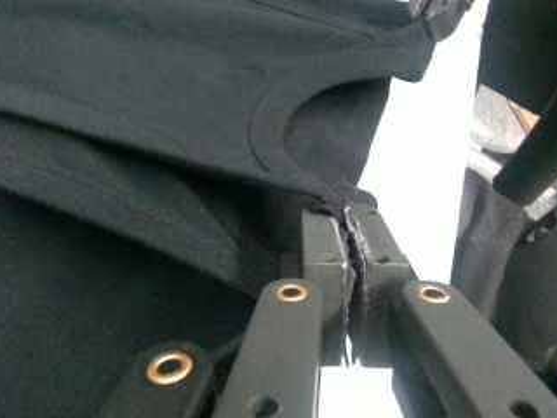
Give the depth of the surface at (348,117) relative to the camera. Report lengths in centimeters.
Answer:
21.3 centimeters
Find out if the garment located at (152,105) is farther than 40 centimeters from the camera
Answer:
no
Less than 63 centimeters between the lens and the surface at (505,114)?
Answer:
no
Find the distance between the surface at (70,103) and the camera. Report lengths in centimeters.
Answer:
16.5 centimeters
